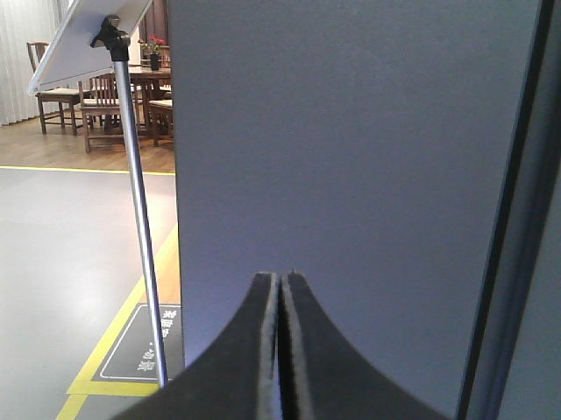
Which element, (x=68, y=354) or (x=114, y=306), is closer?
(x=68, y=354)

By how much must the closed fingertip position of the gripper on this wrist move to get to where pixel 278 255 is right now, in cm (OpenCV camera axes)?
(-0.2, 4.3, 42.4)

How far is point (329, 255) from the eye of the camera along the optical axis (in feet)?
1.782

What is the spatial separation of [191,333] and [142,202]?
1.247 feet

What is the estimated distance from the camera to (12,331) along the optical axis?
65.16 inches

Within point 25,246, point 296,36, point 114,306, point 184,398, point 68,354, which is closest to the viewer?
point 184,398

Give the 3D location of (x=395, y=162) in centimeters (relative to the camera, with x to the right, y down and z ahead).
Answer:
(13.5, -4.2, 50.3)

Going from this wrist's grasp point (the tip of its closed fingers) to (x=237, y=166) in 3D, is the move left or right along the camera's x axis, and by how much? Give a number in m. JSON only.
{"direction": "left", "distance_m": 0.049}

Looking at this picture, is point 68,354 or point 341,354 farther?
point 68,354

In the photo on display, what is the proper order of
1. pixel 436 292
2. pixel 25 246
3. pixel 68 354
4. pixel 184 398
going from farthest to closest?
pixel 25 246
pixel 68 354
pixel 436 292
pixel 184 398

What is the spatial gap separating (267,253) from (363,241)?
12.0 cm

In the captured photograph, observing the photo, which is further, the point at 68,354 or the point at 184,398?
the point at 68,354

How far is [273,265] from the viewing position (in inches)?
21.58

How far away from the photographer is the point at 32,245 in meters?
2.273

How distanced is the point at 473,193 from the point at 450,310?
16.0 cm

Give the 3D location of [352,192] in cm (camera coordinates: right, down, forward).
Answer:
(8.8, -0.7, 51.7)

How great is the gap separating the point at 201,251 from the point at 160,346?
0.584m

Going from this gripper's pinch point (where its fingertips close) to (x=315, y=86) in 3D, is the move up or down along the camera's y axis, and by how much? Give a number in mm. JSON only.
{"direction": "up", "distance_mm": 155}

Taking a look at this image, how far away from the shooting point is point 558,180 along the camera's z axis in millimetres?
470

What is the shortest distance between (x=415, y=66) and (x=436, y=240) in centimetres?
20.9

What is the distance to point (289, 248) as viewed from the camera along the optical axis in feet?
1.776

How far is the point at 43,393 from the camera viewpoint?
1381mm

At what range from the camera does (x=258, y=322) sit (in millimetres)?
89

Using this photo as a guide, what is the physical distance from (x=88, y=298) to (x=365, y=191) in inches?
65.05

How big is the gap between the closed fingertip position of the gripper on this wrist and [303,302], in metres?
0.024

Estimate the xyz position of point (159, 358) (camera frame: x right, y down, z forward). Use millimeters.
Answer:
(-283, 376, 1025)

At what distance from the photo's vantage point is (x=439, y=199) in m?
0.515
